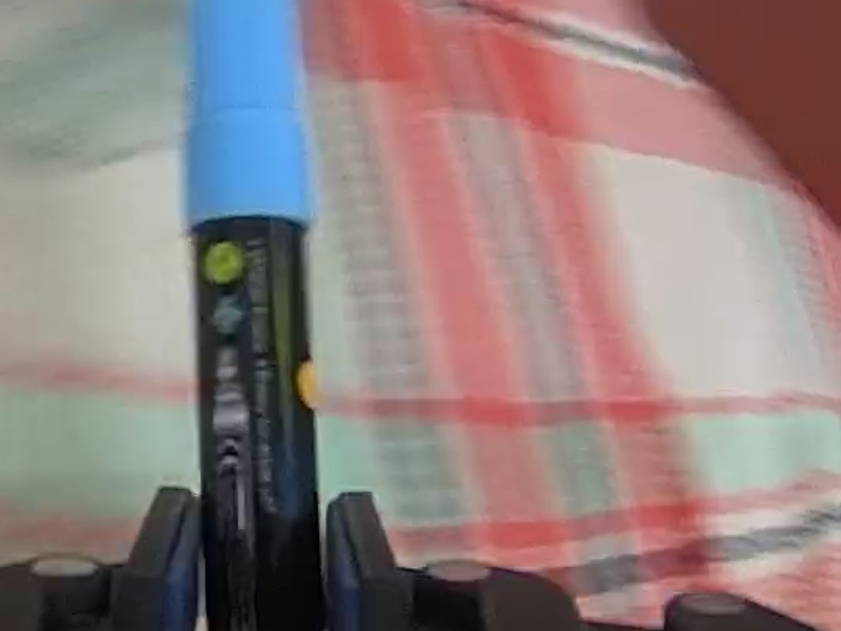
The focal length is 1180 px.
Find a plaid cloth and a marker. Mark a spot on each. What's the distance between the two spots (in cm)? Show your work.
Plaid cloth: pixel (602, 335), depth: about 26.9 cm
Marker: pixel (249, 241), depth: about 13.0 cm
Difference in the image plane: about 8.5 cm
Depth difference = 26.9 - 13.0 = 13.9 cm
Distance = sqrt(difference in the image plane^2 + depth difference^2) = sqrt(8.5^2 + 13.9^2) = 16.3 cm
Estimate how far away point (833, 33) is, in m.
0.338
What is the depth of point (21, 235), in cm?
19.0
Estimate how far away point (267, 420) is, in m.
0.126
